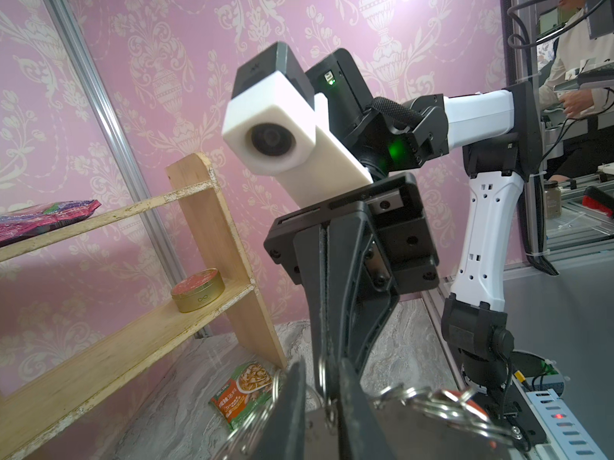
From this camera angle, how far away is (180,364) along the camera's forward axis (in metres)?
0.761

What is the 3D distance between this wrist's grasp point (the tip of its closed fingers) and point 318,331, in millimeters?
22

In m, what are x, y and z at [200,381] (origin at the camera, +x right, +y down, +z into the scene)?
(-0.265, 0.356, 0.670)

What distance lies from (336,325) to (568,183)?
1.295 m

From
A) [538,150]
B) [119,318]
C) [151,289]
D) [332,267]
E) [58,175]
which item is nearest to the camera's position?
[332,267]

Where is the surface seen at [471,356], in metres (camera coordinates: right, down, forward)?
(0.258, 0.184, 0.392)

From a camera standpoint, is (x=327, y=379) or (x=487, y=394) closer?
(x=327, y=379)

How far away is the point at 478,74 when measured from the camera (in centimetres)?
55.3

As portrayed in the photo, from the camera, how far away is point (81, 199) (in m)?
0.649

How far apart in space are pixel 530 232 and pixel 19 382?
43.49 inches

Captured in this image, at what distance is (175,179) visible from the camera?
23.17 inches

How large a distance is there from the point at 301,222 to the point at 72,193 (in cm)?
72.3

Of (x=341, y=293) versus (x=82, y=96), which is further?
(x=82, y=96)

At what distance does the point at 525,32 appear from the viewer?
0.458 meters

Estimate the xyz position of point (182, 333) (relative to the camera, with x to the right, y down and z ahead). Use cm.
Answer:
(-21.3, 16.6, 46.0)

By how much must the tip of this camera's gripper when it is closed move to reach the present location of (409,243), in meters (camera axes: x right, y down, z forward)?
(0.058, -0.042, 0.060)

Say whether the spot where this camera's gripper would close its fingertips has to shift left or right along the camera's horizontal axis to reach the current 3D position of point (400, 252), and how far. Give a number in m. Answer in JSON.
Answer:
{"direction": "right", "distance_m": 0.054}

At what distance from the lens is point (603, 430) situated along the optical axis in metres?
0.317

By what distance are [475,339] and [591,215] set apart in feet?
2.477

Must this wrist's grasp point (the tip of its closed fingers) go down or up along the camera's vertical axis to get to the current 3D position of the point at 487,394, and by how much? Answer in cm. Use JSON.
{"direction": "down", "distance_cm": 19.0}

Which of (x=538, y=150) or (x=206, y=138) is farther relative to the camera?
(x=206, y=138)

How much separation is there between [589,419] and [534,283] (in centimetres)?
31.5

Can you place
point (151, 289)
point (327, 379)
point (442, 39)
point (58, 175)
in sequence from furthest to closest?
point (151, 289) > point (58, 175) > point (442, 39) > point (327, 379)

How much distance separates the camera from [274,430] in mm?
65

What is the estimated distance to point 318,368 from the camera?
0.348 feet

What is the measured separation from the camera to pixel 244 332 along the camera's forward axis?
68.2 centimetres

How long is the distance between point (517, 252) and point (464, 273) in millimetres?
412
